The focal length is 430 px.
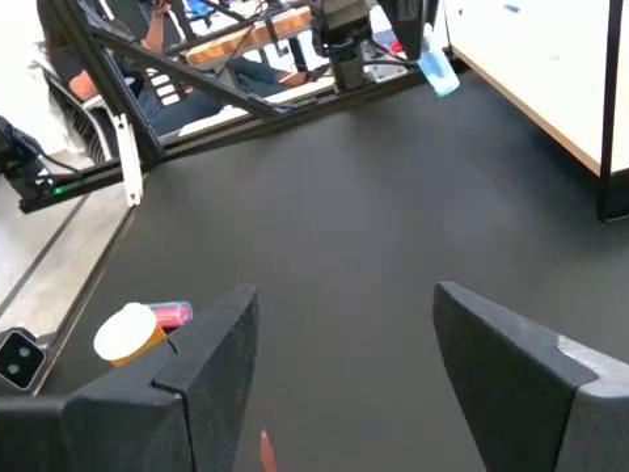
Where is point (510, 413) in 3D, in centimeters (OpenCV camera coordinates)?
(3.4, 3.1, 7.3)

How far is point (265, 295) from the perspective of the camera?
39.6 cm

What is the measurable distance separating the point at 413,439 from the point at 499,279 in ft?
0.460

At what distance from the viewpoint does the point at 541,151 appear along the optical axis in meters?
0.430

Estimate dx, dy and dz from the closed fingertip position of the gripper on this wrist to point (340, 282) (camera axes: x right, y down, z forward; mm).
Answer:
(12, 24, 269)

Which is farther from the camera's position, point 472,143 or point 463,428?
point 472,143

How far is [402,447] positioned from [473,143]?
0.352 metres

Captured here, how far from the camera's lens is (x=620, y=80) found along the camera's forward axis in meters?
0.264

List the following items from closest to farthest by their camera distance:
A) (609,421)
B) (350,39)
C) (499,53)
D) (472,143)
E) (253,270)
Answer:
(609,421), (253,270), (472,143), (499,53), (350,39)

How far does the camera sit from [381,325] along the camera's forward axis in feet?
1.069

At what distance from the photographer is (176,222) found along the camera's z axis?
57.0 centimetres

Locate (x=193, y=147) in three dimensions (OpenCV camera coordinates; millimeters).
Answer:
(-213, -156, 746)

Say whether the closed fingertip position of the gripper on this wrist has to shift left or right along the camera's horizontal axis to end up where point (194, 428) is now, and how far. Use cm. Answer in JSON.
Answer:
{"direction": "left", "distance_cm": 2.9}

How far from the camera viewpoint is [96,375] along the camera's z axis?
38.6 centimetres

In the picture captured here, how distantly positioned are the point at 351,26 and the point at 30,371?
0.578 meters

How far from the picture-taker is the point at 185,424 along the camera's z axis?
61 millimetres

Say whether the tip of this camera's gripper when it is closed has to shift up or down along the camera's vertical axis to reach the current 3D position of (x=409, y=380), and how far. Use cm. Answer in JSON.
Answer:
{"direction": "down", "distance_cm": 7.9}

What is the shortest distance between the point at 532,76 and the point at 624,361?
1.078 feet

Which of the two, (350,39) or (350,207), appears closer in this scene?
(350,207)

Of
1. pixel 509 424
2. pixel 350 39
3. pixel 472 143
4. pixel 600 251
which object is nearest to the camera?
pixel 509 424

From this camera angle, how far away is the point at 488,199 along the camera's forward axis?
400 millimetres

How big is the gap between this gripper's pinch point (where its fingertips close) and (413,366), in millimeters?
203

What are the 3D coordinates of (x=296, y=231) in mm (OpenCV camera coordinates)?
(-19, -5, 462)

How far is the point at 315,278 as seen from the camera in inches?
15.50

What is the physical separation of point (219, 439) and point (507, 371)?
0.052m

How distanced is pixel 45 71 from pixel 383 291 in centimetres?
239.8

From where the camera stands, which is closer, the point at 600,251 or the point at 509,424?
the point at 509,424
